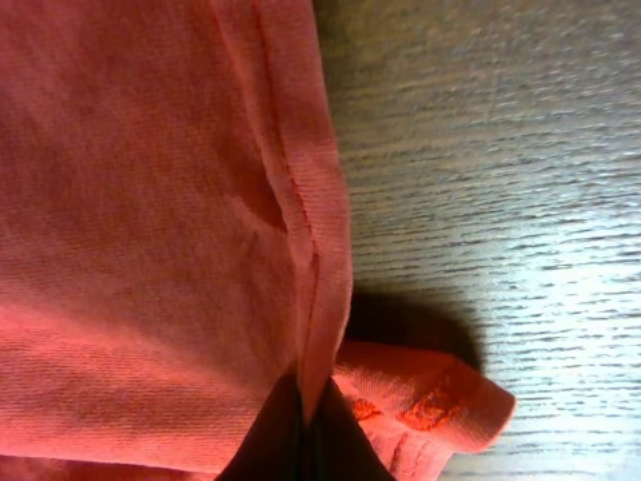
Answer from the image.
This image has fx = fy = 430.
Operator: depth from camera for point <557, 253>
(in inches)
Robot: 3.5 in.
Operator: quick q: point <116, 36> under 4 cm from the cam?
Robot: No.
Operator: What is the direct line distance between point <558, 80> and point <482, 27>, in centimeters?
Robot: 1.6 cm.
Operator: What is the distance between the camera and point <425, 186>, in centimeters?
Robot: 8.4 cm.
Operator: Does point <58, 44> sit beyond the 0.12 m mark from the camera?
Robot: No.
